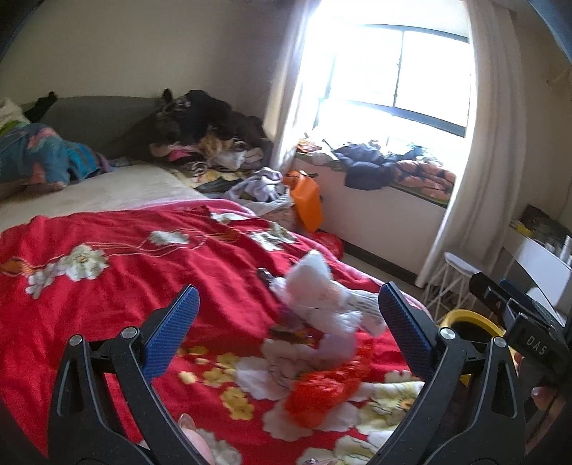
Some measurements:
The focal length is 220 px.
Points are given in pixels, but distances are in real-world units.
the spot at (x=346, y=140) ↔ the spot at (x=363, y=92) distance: 0.804 m
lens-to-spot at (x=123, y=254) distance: 0.372 m
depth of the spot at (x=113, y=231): 0.437 m
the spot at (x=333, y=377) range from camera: 0.183 m
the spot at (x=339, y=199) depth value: 1.761 m
